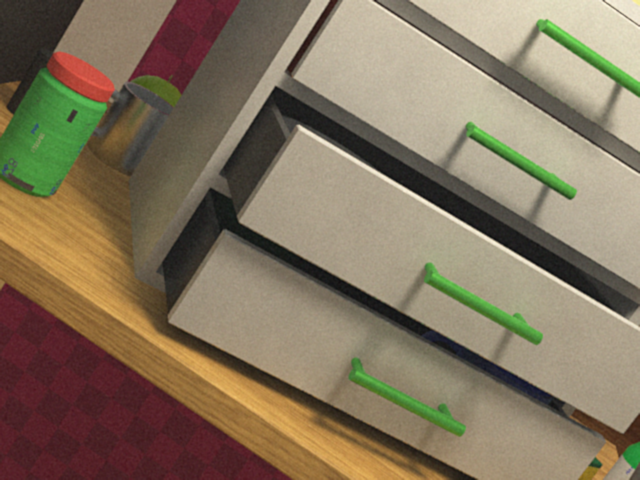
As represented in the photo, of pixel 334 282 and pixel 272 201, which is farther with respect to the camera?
pixel 334 282

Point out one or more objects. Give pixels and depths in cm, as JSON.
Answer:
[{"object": "mug", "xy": [129, 127], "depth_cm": 126.0}]

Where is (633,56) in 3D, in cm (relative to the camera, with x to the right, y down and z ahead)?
(26.1, -15.3, 102.4)

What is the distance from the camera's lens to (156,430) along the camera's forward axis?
1.939 m

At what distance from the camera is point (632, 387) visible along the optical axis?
1.033 m

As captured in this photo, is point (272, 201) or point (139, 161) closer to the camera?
point (272, 201)

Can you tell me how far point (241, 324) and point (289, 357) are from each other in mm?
50

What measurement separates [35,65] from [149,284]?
309mm

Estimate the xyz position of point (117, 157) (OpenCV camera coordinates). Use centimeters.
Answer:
(-20.9, -8.5, 126.8)

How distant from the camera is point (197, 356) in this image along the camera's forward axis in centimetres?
96.7

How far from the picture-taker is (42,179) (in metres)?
1.052

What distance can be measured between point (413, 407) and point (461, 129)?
233 millimetres

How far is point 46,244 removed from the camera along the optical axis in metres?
0.986

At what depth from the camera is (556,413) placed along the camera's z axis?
1.046 m

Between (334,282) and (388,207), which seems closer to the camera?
(388,207)

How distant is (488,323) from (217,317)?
21.7 cm

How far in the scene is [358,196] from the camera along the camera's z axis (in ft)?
3.047

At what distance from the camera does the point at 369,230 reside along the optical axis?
37.04 inches
